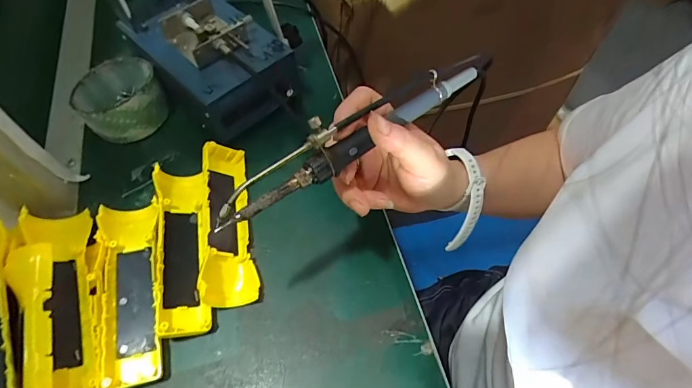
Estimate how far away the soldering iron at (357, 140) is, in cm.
27.0
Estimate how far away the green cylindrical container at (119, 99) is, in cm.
44.1
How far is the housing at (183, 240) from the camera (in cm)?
36.1
